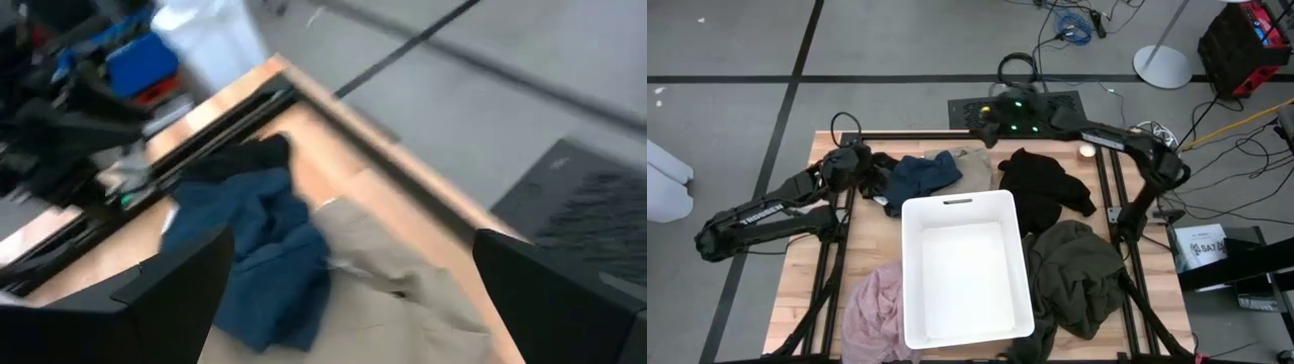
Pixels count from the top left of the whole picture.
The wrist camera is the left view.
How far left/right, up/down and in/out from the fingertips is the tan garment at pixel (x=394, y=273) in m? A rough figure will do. 0.06 to the right; 0.14 down; 0.17 forward
